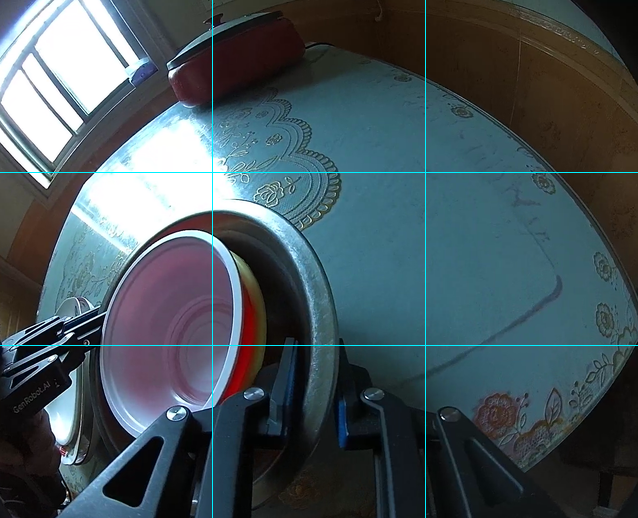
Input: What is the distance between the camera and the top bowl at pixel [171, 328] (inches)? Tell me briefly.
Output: About 5.5 in.
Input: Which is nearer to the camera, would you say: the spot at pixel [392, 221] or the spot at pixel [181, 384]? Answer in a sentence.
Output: That would be the spot at pixel [181, 384].
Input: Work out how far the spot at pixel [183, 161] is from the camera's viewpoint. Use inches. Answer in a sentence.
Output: The spot at pixel [183, 161] sits about 12.4 in away.
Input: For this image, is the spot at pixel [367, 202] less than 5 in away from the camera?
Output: no
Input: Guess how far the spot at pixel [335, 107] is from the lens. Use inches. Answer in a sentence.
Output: It's roughly 10.8 in from the lens.
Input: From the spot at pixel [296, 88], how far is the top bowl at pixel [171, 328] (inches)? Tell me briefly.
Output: Roughly 15.2 in in a straight line.
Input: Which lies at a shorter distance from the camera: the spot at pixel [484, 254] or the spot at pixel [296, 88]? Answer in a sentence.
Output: The spot at pixel [484, 254] is nearer.
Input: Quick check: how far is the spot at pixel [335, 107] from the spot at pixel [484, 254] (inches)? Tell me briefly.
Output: About 9.6 in.
